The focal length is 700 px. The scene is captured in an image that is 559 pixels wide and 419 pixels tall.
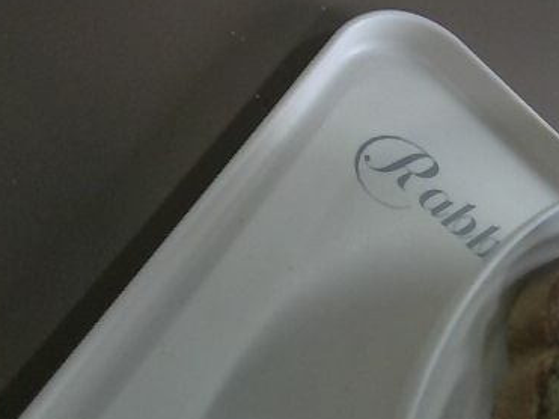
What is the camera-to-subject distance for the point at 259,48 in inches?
8.93

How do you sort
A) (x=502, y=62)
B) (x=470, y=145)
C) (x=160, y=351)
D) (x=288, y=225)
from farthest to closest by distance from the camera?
(x=502, y=62)
(x=470, y=145)
(x=288, y=225)
(x=160, y=351)

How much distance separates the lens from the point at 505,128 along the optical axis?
249 millimetres

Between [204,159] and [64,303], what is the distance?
57 mm

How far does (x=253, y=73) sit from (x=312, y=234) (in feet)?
0.181

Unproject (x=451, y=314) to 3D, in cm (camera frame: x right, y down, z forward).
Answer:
(4.8, 2.9, 19.4)

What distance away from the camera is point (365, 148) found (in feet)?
0.746

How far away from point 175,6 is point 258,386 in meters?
0.117

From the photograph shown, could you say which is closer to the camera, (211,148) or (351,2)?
(211,148)

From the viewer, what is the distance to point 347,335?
0.677 ft

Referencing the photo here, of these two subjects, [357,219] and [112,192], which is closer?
[112,192]

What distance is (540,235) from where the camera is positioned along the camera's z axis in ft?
0.646

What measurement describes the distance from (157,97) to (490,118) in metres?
0.119

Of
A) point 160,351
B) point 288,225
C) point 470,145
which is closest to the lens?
point 160,351

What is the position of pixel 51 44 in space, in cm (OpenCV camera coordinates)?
(-6.3, -4.6, 20.0)

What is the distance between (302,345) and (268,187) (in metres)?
0.047

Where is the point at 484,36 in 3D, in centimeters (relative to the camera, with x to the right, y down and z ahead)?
(8.0, -6.7, 26.9)

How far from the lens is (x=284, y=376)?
196mm

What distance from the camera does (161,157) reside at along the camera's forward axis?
8.00 inches

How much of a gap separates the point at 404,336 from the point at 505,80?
115 mm

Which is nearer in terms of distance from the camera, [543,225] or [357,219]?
[543,225]

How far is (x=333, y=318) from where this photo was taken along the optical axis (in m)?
0.206

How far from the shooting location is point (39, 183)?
0.188 metres
